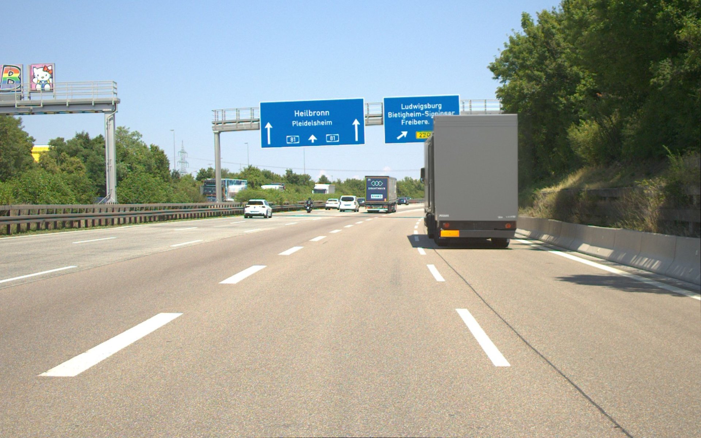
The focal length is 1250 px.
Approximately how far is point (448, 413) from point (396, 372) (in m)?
2.30

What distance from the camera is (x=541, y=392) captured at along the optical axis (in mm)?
10148

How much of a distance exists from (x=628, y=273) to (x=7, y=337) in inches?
627

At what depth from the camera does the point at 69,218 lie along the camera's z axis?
55.2 metres

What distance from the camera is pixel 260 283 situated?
74.5 ft

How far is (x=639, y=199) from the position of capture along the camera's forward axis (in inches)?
1442

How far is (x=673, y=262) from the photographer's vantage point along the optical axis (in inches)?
1051

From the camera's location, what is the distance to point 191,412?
9126 millimetres

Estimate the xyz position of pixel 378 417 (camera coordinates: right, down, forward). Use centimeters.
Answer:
(22, 144, 894)

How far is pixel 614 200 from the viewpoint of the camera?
41.5 metres

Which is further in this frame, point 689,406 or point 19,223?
point 19,223

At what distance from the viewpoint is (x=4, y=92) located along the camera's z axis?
238 feet

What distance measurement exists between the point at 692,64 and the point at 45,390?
2810 cm

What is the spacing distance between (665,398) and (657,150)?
3377cm

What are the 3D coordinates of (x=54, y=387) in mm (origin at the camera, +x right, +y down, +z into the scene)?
(-2386, 1397, 10182)

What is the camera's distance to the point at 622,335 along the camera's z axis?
14562 millimetres

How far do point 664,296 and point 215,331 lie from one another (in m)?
8.87

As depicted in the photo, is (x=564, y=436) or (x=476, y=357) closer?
(x=564, y=436)

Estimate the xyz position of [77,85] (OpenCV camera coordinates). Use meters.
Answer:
(-15.58, -7.41, 72.12)

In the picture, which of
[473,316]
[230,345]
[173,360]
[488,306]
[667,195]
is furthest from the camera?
[667,195]

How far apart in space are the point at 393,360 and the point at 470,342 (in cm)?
181

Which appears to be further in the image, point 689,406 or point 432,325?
point 432,325

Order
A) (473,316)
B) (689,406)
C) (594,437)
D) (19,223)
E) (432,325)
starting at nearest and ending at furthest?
(594,437) < (689,406) < (432,325) < (473,316) < (19,223)
